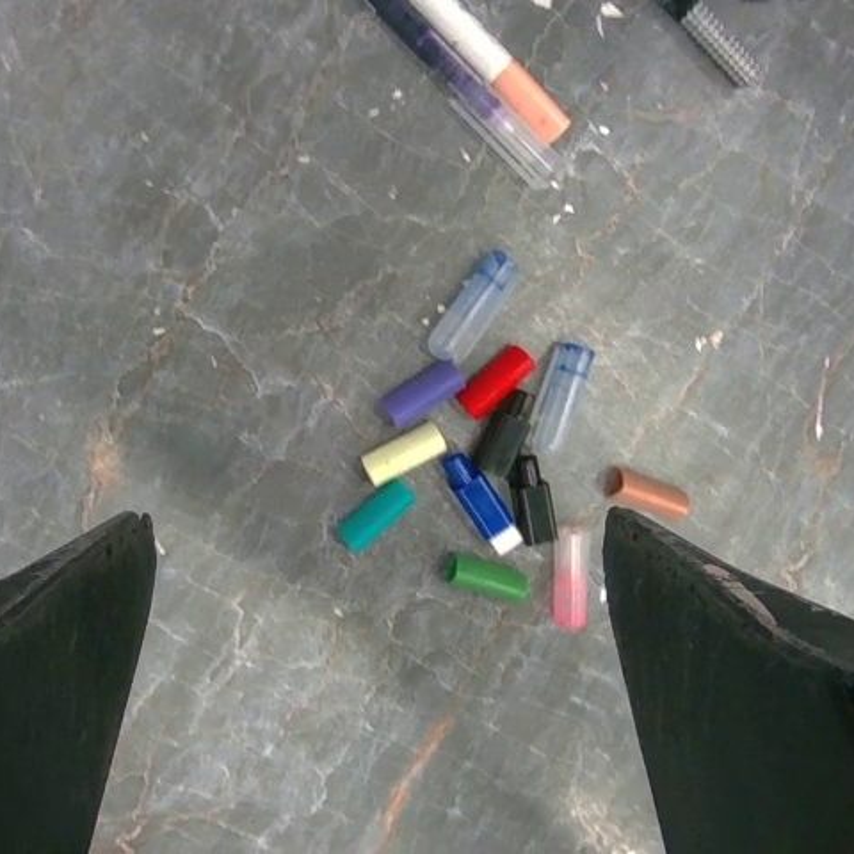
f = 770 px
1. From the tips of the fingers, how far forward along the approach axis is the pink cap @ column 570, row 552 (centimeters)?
Around 7.2 centimeters forward.
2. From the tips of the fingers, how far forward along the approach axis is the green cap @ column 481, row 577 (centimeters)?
Around 6.1 centimeters forward.
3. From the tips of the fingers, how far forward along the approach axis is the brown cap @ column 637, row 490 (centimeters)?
Around 8.8 centimeters forward.
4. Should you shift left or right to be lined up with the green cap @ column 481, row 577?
Right, judging by the image.
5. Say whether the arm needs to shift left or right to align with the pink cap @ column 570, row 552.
Hmm, right.
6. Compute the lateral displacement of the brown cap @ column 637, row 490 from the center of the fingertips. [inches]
3.9 inches right to line up with the brown cap @ column 637, row 490.
